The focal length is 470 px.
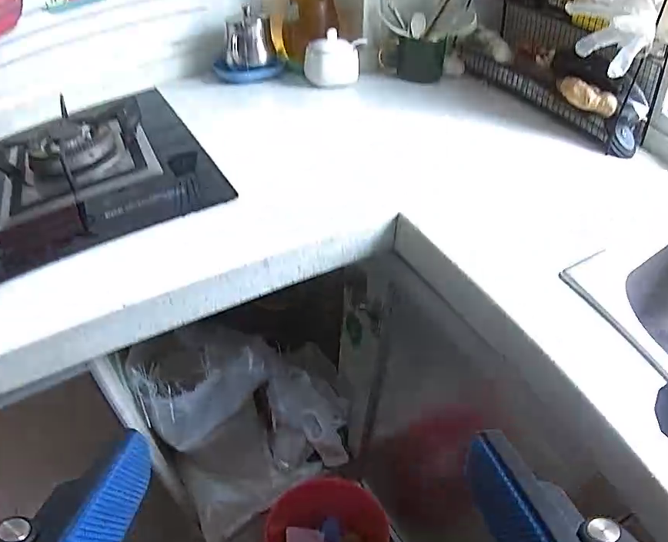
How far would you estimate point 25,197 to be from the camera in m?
0.468

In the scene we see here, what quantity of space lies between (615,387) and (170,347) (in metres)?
0.549

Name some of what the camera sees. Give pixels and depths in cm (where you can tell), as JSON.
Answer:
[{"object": "wire rack", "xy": [567, 50]}, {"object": "black gas hob", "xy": [44, 204], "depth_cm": 45.5}, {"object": "red bin", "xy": [328, 534], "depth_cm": 79.8}, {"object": "L-shaped white counter", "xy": [359, 157], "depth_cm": 55.0}]

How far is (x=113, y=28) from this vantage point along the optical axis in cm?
66.2

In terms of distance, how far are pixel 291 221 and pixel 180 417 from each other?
1.087 feet

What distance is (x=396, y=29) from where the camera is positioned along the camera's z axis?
0.716 meters

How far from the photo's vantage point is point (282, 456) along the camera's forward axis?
34.59 inches

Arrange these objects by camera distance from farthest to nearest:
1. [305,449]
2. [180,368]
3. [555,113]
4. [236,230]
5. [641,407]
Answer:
[305,449] → [555,113] → [180,368] → [236,230] → [641,407]

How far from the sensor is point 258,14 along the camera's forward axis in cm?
71.0

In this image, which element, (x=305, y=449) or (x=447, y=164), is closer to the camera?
(x=447, y=164)

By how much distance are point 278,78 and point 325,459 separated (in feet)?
2.385

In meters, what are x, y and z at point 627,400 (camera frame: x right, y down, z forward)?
(0.230, 0.096, 0.303)

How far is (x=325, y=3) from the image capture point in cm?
73.7

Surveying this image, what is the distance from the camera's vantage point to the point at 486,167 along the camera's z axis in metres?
0.554

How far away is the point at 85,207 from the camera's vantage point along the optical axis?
1.480 feet

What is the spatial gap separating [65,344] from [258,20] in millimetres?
609

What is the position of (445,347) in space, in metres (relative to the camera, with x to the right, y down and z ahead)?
(0.120, 0.080, 0.485)

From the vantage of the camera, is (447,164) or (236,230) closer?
(236,230)
